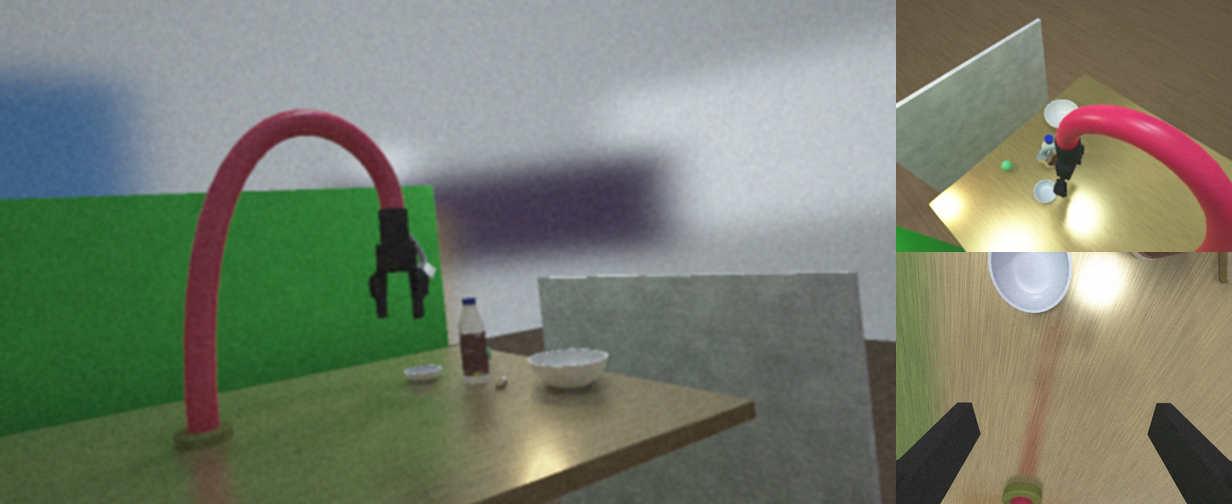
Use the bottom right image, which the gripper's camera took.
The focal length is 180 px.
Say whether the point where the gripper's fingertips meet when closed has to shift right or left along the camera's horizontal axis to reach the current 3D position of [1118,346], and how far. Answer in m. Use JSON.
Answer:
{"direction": "right", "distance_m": 0.072}

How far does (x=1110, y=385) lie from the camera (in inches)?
10.44

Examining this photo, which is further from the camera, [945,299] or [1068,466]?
[1068,466]

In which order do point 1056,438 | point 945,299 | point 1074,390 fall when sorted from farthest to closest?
1. point 1056,438
2. point 1074,390
3. point 945,299

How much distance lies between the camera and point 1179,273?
0.631ft

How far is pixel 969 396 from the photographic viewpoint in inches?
10.79

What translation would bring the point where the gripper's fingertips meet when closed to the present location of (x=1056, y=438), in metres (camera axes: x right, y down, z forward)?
(-0.015, 0.087, 0.220)

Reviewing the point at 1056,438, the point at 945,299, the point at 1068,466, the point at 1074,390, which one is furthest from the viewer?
the point at 1068,466

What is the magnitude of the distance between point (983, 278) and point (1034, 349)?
0.318 feet

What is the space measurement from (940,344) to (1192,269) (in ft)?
1.034

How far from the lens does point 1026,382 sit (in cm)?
26.2

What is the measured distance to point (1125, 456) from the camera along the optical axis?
34.7 cm

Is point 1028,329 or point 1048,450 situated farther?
point 1048,450

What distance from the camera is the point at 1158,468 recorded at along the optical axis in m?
0.367

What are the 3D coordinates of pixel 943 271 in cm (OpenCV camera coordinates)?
(-13.2, -11.6, 19.1)

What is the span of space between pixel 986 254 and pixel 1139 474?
0.459 meters

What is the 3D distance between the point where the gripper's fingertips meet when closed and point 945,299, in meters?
0.208

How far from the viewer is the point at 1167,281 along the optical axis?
0.196m

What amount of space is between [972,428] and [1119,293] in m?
0.200

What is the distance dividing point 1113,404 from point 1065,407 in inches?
3.00

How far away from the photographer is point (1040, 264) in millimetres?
185

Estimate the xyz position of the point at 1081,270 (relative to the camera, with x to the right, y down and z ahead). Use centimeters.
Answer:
(1.9, -11.7, 19.1)

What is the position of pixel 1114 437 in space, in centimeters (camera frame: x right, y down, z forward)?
(9.3, 11.0, 32.1)

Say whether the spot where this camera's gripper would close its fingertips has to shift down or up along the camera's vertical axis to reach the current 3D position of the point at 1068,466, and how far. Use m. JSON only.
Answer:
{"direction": "down", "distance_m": 0.159}

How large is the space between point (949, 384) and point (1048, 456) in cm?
22.0

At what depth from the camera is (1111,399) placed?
0.278m
